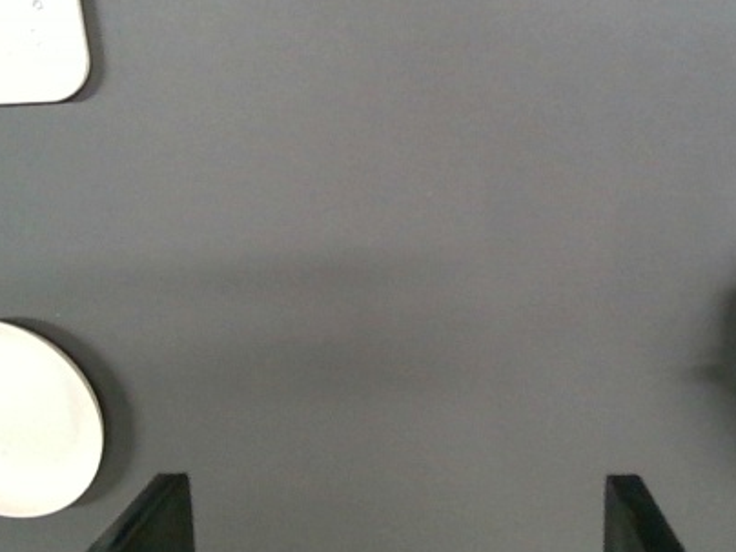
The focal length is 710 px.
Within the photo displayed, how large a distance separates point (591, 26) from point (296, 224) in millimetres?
278

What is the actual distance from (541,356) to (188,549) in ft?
1.511

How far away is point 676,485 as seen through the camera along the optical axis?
59.6 cm

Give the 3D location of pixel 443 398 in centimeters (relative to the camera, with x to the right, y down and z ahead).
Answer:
(6.6, 10.6, 61.2)

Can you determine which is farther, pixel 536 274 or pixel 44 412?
pixel 44 412

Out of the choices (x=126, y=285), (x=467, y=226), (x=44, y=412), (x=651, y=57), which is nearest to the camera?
(x=651, y=57)

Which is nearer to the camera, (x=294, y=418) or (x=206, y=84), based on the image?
(x=206, y=84)

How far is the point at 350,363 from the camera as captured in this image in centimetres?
61.9

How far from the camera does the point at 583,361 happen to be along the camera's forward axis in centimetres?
57.8

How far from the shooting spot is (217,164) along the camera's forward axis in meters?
0.587

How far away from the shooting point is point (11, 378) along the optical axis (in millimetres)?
681

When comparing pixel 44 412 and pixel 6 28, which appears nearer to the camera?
pixel 6 28

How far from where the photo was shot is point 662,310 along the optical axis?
552 mm

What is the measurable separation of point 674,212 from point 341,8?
0.985 feet

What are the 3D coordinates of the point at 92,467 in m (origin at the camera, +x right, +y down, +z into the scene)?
(-0.251, 0.175, 0.675)

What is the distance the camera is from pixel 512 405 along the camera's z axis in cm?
60.2

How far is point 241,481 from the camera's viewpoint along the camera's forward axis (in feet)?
2.225

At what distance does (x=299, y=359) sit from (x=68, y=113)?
0.921 feet

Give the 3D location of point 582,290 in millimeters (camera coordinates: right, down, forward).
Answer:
(174, 12, 560)

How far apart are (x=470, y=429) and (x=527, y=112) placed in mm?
276

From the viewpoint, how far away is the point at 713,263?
533 millimetres

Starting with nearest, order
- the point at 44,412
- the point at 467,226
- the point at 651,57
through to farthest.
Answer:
the point at 651,57, the point at 467,226, the point at 44,412

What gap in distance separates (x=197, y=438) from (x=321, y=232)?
0.236 metres
